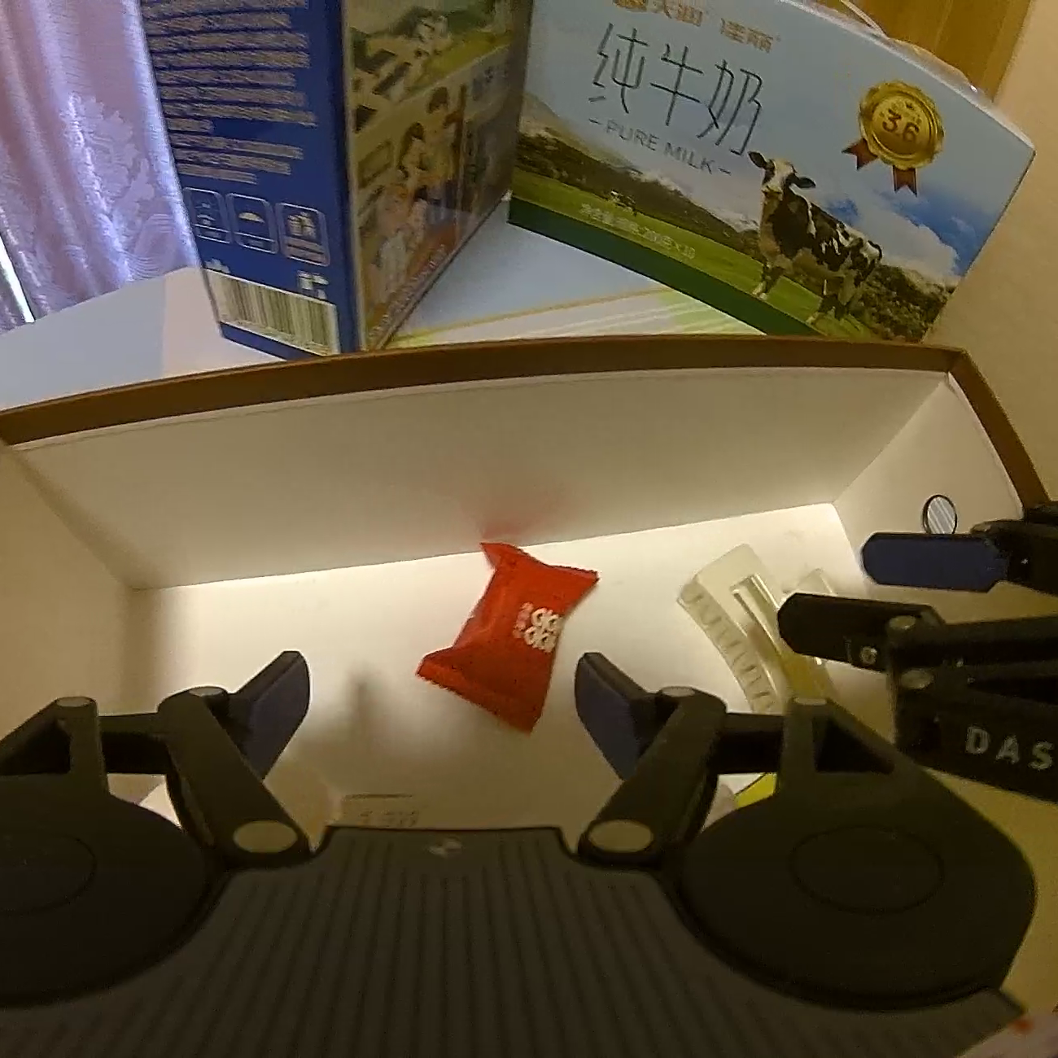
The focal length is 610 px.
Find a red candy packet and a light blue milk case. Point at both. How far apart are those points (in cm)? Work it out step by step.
Red candy packet: pixel (510, 636), depth ≈ 21.0 cm
Light blue milk case: pixel (746, 163), depth ≈ 25.5 cm
Difference in the image plane ≈ 26.8 cm
Depth difference = 25.5 - 21.0 = 4.5 cm
Straight-line distance = √(difference in the image plane² + depth difference²) = √(26.8² + 4.5²) = 27.2 cm
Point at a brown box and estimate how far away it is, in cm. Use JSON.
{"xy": [461, 367], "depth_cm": 15.1}
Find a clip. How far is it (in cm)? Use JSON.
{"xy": [738, 627], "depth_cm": 20.8}
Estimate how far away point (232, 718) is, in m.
0.103
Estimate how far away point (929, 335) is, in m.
0.259
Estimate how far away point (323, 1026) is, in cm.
3.5
